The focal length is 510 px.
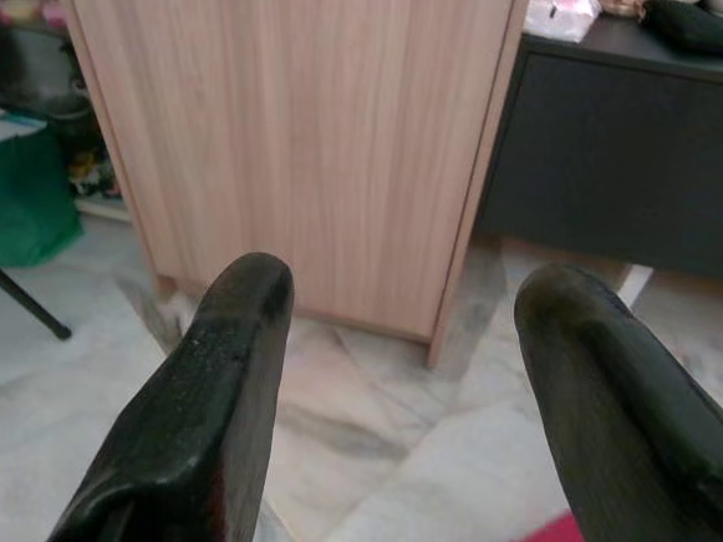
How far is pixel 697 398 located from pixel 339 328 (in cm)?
95.5

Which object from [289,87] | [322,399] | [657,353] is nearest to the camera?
[657,353]

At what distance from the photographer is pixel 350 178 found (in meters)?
0.711

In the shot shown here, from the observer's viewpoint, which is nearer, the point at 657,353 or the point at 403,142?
the point at 657,353

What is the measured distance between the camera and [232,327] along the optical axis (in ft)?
0.238

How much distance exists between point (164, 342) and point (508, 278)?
0.733 metres

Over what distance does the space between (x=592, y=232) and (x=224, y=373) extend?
0.901 metres

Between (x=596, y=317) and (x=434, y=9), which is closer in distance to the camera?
(x=596, y=317)

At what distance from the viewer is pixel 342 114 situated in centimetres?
64.5

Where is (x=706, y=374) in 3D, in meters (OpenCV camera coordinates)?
(0.678, 0.203, 0.979)

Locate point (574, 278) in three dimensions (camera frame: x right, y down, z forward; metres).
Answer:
(0.038, 0.001, 0.090)

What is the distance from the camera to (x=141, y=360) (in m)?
0.924

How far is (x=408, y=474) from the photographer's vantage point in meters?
0.805

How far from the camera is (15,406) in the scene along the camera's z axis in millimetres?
849

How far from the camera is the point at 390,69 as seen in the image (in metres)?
0.590

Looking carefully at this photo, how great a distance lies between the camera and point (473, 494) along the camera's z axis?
2.589 ft

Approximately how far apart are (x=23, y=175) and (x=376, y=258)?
74.0 cm

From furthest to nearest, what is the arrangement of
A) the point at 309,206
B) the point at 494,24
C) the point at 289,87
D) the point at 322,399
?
the point at 322,399 → the point at 309,206 → the point at 289,87 → the point at 494,24

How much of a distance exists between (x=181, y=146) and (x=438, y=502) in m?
0.661

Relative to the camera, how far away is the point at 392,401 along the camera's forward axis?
895 millimetres

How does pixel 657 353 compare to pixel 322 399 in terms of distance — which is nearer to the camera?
pixel 657 353

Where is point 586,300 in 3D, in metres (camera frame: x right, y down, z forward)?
(0.037, 0.005, 0.082)

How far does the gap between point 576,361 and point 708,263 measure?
0.953 metres
